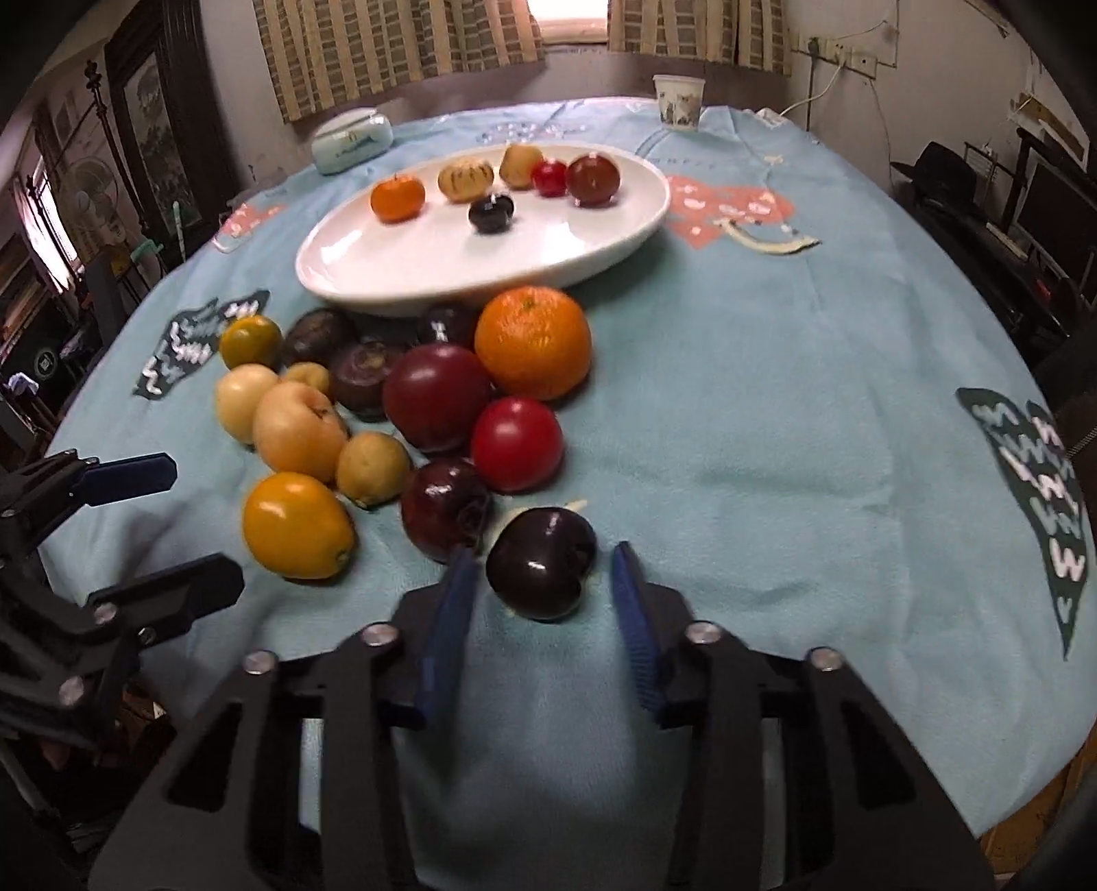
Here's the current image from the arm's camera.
### With a gradient filter shading the upper part of the frame, which of the paper cup at x=672, y=112 or the red fruit at x=515, y=434 receives heavier shading?
the paper cup

### If pixel size alone were used to judge real size, would that method overestimate or underestimate the red fruit at x=515, y=434 relative to the paper cup at x=672, y=112?
overestimate

### Someone says the paper cup at x=672, y=112 is farther from the camera than the red fruit at x=515, y=434. Are they right?
yes

### To keep the part of the white plate at x=363, y=264 in the shot while discarding one half, left or right, which half goes?
right

